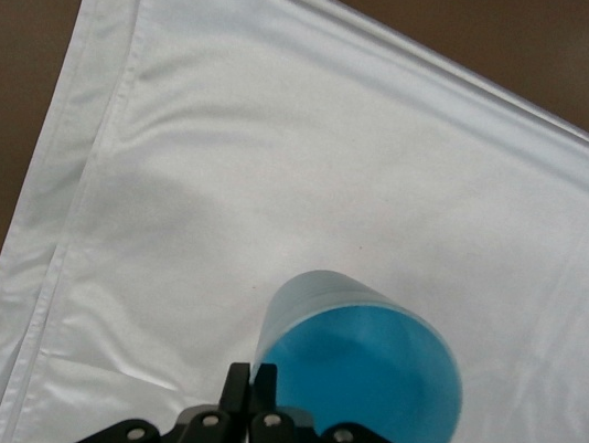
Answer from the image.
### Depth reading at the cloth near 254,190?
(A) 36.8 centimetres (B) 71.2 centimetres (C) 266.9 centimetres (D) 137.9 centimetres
A

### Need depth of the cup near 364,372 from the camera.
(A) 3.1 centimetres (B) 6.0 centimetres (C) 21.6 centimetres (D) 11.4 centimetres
C

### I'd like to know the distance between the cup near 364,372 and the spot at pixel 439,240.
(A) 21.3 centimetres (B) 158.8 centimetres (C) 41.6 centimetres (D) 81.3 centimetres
A

